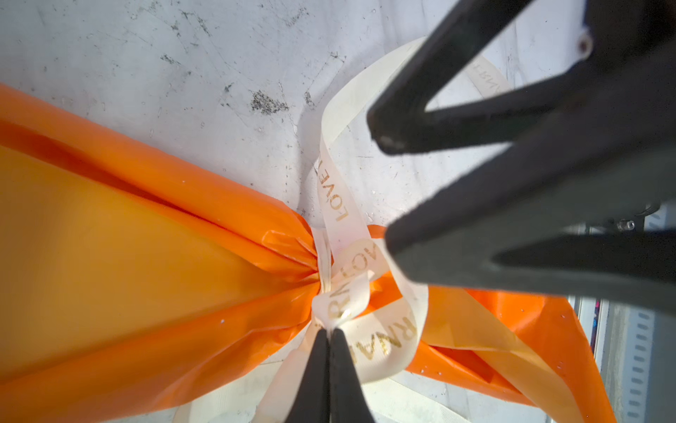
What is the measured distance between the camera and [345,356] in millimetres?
78

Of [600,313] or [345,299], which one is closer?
[345,299]

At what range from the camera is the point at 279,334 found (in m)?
0.140

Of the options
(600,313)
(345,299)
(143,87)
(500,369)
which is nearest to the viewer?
(345,299)

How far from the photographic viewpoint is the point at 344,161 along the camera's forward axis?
0.638 feet

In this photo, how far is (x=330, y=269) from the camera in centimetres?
13.8

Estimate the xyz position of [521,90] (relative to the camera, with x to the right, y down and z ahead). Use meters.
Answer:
(0.055, -0.032, 0.068)

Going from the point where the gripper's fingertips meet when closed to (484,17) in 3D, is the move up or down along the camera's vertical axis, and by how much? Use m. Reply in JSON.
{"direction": "up", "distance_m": 0.088}

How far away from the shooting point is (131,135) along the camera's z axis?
0.526ft

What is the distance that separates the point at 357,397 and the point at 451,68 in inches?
3.18

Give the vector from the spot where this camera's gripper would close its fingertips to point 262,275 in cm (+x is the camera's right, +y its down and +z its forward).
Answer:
(-3.7, -1.7, 3.5)

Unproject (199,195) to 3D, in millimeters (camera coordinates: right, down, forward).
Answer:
(-66, -6, 120)

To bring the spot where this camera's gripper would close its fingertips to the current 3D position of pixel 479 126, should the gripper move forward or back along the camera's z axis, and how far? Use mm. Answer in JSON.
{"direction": "back", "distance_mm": 27}

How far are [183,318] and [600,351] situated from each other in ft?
1.292

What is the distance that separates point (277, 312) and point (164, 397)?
0.059 metres

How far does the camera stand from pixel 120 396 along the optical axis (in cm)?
9.6

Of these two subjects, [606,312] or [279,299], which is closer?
[279,299]

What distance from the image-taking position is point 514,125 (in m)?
0.067

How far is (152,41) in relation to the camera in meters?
0.167

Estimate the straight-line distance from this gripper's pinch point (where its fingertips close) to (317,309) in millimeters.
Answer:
14

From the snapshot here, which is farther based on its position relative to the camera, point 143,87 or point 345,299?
point 143,87

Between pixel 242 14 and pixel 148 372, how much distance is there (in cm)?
21.9

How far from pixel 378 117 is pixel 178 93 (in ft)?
0.549

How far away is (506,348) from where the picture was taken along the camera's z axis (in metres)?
0.110

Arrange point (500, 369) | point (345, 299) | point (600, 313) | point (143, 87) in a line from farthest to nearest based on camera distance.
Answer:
point (600, 313), point (143, 87), point (500, 369), point (345, 299)

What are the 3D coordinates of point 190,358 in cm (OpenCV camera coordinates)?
(-6.4, 6.3, 10.7)

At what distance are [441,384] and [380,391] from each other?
57 mm
